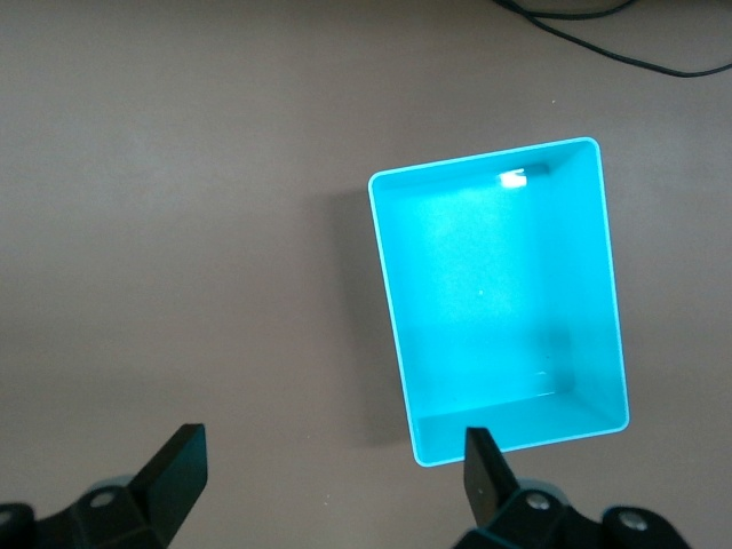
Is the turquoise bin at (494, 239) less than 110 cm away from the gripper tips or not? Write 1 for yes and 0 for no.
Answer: 1
